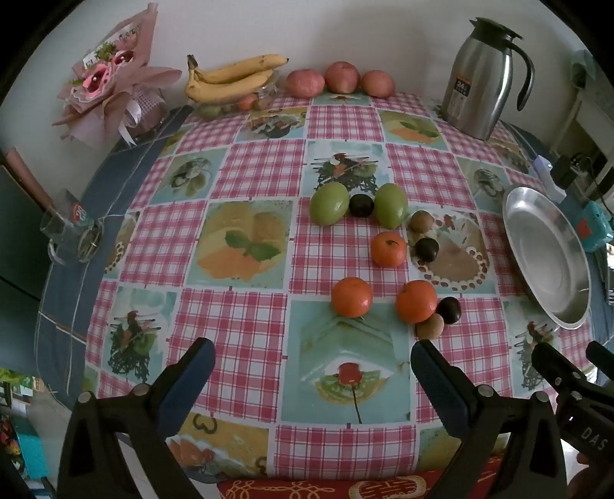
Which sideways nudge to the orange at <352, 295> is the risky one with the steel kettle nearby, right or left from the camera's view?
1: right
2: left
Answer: 1
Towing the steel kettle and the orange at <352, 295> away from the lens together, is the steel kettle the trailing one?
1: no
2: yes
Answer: 1
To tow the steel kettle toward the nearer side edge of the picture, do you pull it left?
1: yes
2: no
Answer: 2
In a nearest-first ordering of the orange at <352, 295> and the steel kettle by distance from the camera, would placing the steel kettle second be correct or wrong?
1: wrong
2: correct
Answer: 2
